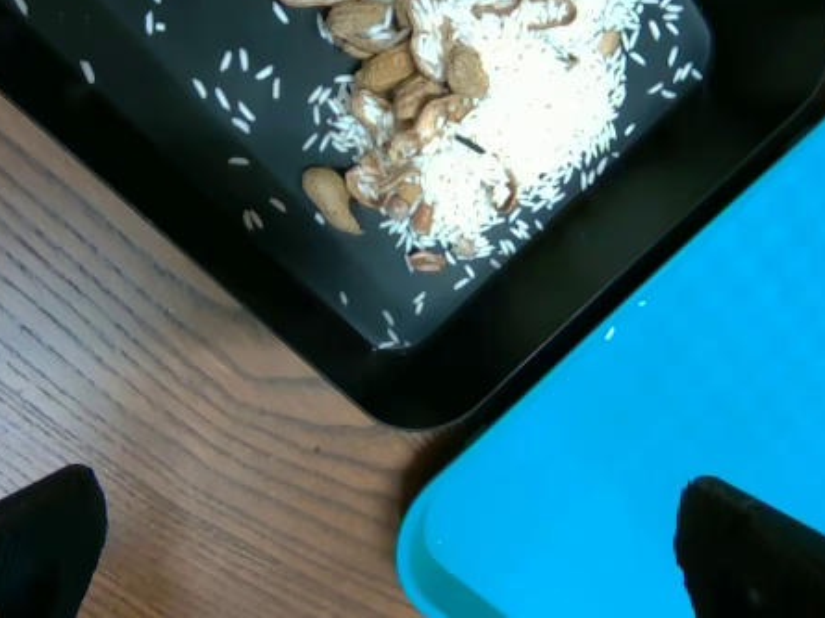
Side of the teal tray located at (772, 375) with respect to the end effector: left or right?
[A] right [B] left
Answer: [A] right
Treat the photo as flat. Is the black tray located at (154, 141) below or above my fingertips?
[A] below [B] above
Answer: [B] above
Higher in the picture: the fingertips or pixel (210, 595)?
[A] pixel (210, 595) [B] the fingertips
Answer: [B] the fingertips
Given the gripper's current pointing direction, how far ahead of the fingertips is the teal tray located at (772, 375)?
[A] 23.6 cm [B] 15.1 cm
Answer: [B] 15.1 cm
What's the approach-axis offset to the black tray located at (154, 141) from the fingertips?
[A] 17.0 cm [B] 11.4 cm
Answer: [B] 11.4 cm
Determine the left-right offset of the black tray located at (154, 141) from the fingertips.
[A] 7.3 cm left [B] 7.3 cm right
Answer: [A] 7.3 cm left
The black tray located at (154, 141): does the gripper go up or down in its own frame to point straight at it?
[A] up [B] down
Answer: [A] up
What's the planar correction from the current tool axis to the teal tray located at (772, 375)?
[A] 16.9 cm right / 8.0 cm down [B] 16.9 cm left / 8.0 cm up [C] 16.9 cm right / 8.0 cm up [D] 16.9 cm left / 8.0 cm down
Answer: [A] 16.9 cm right / 8.0 cm down
